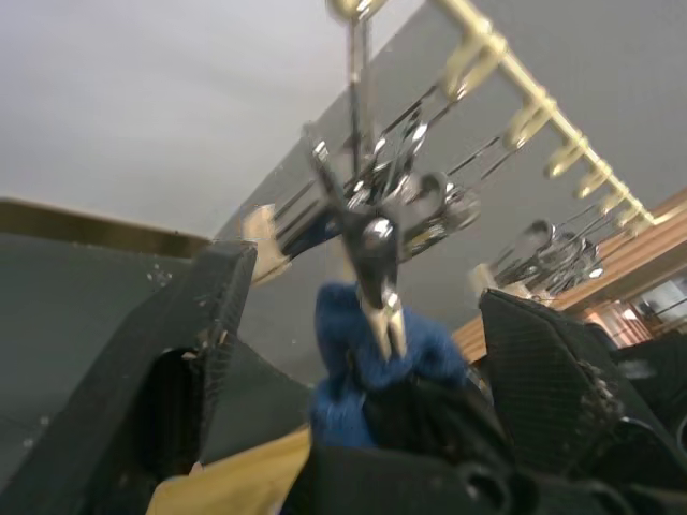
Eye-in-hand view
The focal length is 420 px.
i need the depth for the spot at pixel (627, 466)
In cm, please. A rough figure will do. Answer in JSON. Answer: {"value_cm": 6}
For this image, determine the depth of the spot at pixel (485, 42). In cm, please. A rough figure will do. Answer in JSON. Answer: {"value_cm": 18}
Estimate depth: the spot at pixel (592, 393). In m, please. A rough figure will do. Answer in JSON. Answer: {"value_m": 0.07}
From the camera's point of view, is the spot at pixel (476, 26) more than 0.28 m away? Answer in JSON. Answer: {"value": false}
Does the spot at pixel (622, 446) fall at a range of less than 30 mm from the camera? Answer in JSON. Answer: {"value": false}
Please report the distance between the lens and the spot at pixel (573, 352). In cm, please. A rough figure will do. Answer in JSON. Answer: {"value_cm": 7}
